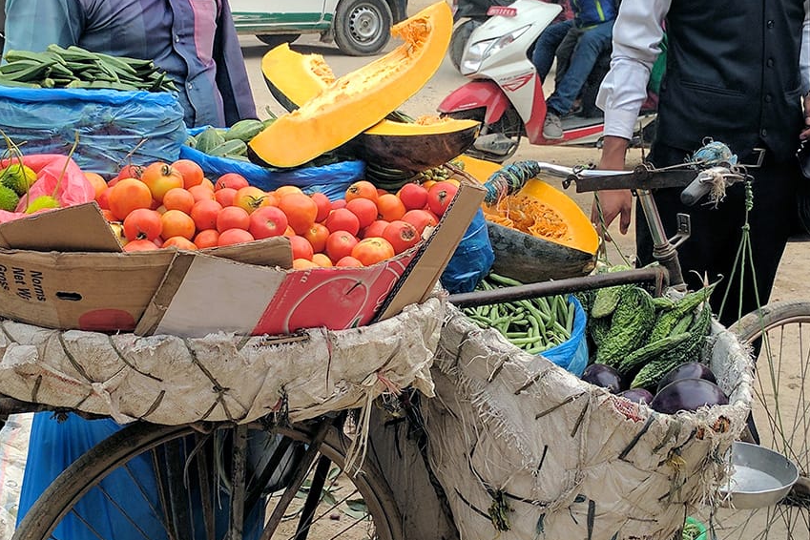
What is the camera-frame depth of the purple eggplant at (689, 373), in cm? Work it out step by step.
Edge pixels: (656, 388), (716, 378)
Real size across the line of sight ≈ 14.1 cm
Size in pixels = √((716 - 656)² + (388 - 378)²) = 61 px
Focal length ≈ 920 px
Distance from the camera = focal length × real size / size in pixels = 920 × 14.1 / 61 = 212.7 cm
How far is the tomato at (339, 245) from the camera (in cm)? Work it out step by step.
Edge pixels: (327, 256), (351, 234)
Real size across the line of sight ≈ 6.6 cm
Size in pixels = √((351 - 327)² + (256 - 234)²) = 33 px
Distance from the camera = focal length × real size / size in pixels = 920 × 6.6 / 33 = 184.0 cm
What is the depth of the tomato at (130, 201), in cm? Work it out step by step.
Edge pixels: (108, 206), (149, 189)
Real size across the line of sight ≈ 8.8 cm
Size in pixels = √((149 - 108)² + (206 - 189)²) = 44 px
Distance from the camera = focal length × real size / size in pixels = 920 × 8.8 / 44 = 184.0 cm
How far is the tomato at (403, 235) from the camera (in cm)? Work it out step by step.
Edge pixels: (390, 222), (410, 248)
Real size across the line of sight ≈ 6.7 cm
Size in pixels = √((410 - 390)² + (248 - 222)²) = 33 px
Distance from the camera = focal length × real size / size in pixels = 920 × 6.7 / 33 = 186.8 cm
